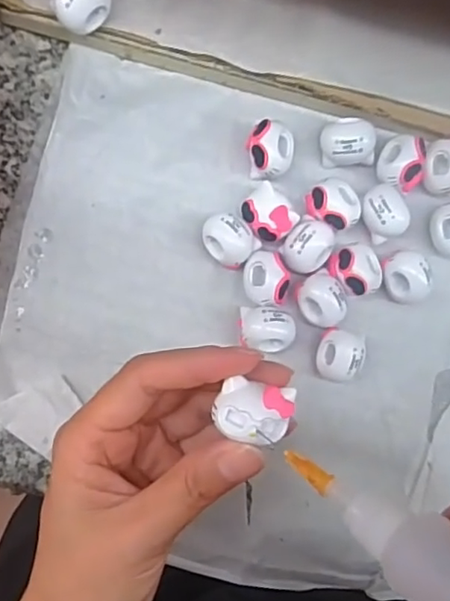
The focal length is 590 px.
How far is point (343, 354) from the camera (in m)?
0.271
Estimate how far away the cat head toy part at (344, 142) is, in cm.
28.4
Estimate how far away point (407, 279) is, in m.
0.274
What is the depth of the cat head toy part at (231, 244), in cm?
27.8
